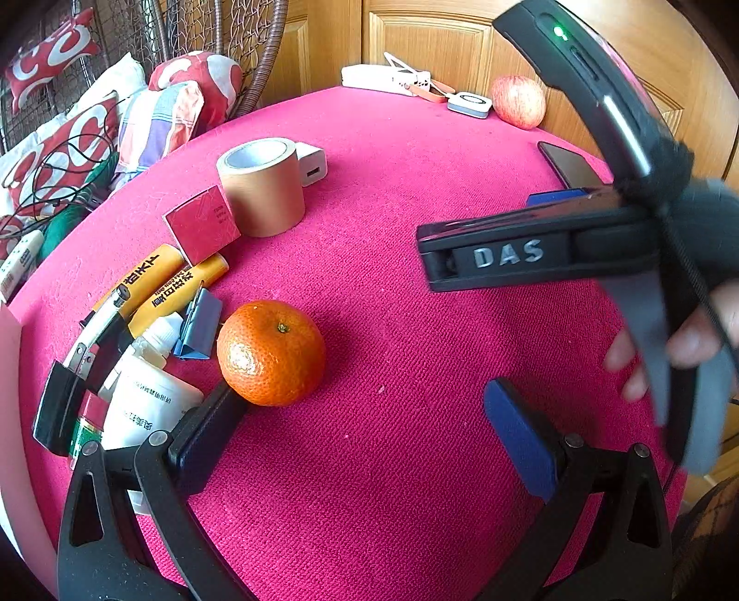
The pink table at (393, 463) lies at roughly 9.3 cm from the camera.
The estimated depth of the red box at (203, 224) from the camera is 12.5 cm.
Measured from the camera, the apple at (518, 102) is 27.2 cm away.
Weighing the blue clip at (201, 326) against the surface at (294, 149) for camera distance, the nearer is the blue clip at (201, 326).
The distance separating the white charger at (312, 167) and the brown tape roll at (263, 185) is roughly 6.7 cm.
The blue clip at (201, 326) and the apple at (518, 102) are 42.8 cm apart.
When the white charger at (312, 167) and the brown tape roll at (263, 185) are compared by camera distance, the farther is the white charger.
